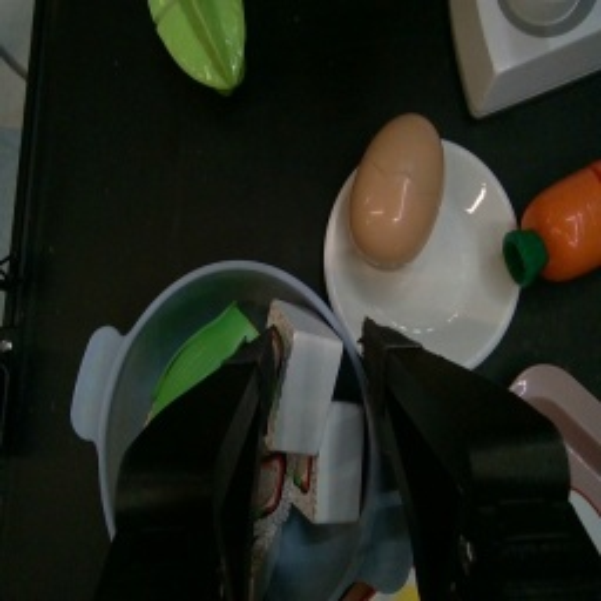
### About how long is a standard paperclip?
A standard paperclip is about 3 centimetres long.

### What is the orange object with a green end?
Looks like a toy carrot

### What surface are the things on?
They are on a dark, nearly black surface.

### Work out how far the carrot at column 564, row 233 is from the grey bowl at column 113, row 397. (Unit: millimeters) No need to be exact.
~206 mm

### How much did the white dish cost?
Can't tell from the photo

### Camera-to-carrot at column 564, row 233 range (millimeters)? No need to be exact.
The camera is 161 mm from the carrot at column 564, row 233.

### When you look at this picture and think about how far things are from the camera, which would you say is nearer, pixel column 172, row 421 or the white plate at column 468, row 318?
That would be pixel column 172, row 421.

